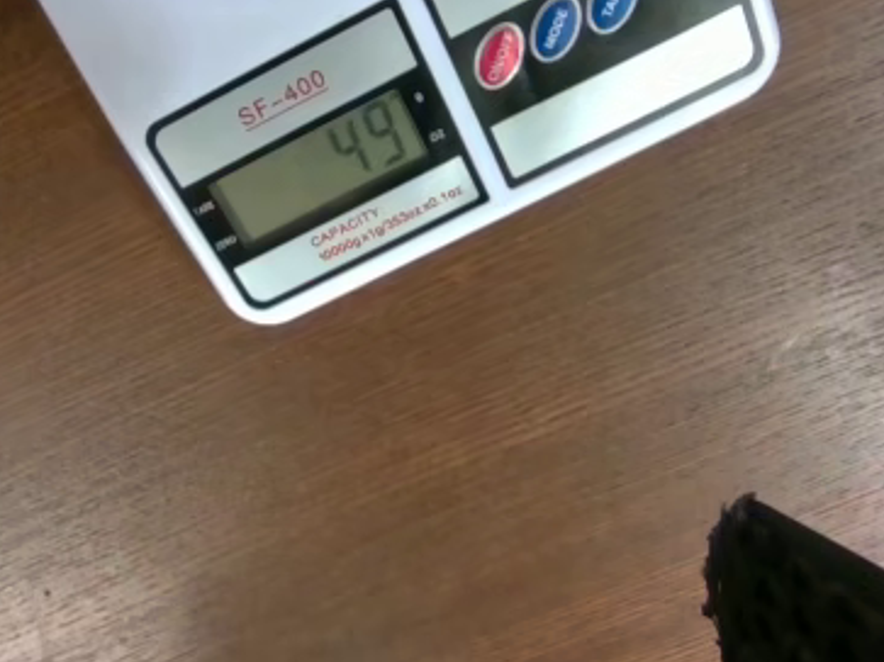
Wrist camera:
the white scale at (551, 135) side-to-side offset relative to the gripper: 49 millimeters right
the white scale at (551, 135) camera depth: 195 millimeters
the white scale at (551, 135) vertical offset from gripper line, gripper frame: 14 millimeters up
